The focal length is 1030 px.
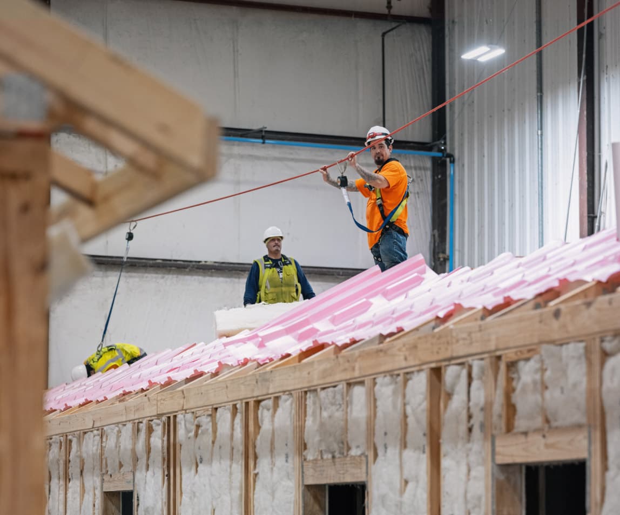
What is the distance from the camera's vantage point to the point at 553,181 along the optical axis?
17.2 metres

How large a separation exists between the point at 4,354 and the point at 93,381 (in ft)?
40.1

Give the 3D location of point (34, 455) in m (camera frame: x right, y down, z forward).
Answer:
(-0.90, 0.65, 3.36)

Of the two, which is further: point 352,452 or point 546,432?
point 352,452

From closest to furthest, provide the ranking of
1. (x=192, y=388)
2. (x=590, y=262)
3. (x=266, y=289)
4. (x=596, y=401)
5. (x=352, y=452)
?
(x=596, y=401), (x=590, y=262), (x=352, y=452), (x=192, y=388), (x=266, y=289)

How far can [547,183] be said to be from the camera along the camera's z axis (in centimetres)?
1736

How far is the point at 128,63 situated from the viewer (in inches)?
132

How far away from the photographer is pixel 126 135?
11.1 feet

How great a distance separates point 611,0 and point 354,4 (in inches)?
250

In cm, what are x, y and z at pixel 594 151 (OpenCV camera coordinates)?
(449, -167, 1627)

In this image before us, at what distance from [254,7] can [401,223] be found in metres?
10.3

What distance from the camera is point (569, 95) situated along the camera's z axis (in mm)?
16766

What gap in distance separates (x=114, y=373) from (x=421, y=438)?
9.12 m

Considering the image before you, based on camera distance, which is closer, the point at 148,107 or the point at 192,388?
the point at 148,107

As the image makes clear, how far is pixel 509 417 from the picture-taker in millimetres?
5727

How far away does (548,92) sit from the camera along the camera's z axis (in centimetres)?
1736

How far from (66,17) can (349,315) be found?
12138 millimetres

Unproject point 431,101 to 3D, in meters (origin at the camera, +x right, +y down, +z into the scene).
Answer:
(2.49, -3.22, 21.17)

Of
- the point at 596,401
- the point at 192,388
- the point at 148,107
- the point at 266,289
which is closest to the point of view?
the point at 148,107

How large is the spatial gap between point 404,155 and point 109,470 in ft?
36.7

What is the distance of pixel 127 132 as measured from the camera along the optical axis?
3.34 m

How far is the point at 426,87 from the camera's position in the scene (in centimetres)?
2122

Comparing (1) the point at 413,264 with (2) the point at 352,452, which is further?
(1) the point at 413,264
